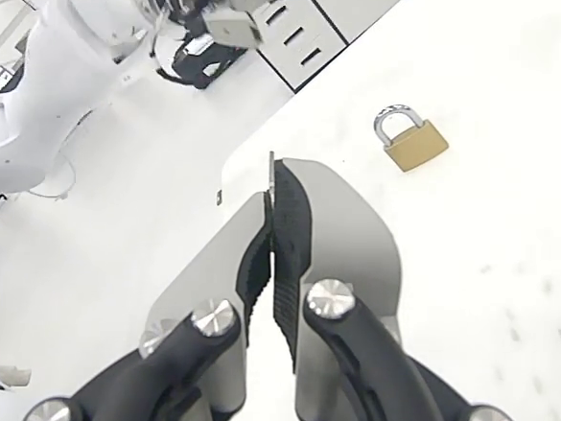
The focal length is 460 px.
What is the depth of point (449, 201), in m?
0.34
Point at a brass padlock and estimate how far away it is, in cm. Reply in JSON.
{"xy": [417, 145], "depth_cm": 38.2}
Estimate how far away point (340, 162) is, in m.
0.49
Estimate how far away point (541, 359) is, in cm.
23.1
